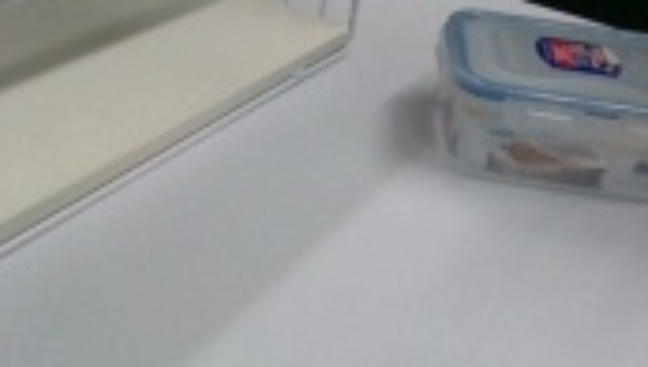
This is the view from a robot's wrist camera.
Input: Which one's further back, the surface at [110, 106] or the surface at [1, 256]?
Output: Comparing how far the surface at [110, 106] and the surface at [1, 256] are from the camera, the farther is the surface at [110, 106].
Input: the surface at [207, 69] or the surface at [80, 155] nearer to camera
Output: The nearer to the camera, of the surface at [207, 69] and the surface at [80, 155], is the surface at [80, 155].
Input: What distance is the surface at [526, 114] from the camera at? Round it.
Output: By my estimate, the surface at [526, 114] is 36 cm from the camera.
Input: Let me know the depth of the surface at [114, 174]. Round it.
Output: In camera coordinates, the surface at [114, 174] has a depth of 34 cm.
Input: I'm wondering how far the surface at [110, 106] is from the surface at [320, 215]. Round it.
Output: The distance from the surface at [320, 215] to the surface at [110, 106] is 11 cm.
